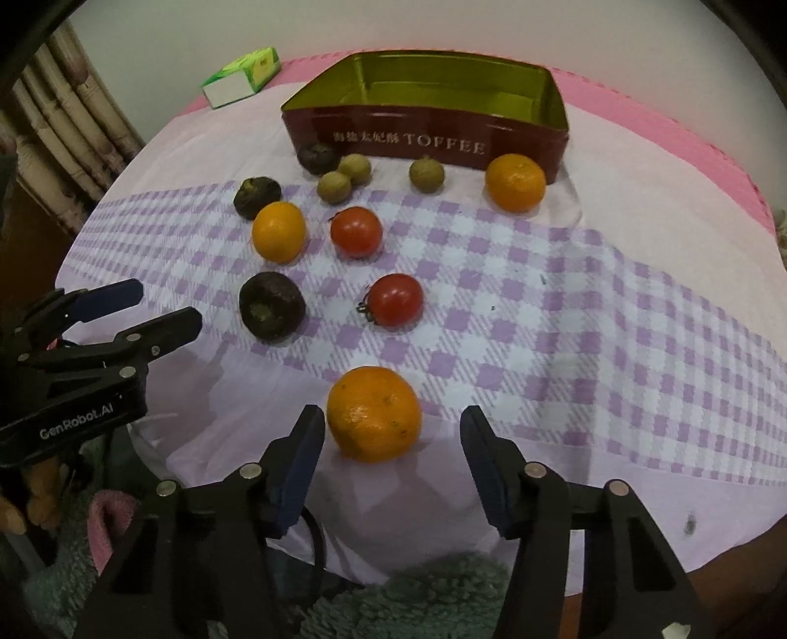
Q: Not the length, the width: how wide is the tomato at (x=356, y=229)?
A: 3.0 cm
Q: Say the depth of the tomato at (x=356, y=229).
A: 16.2 cm
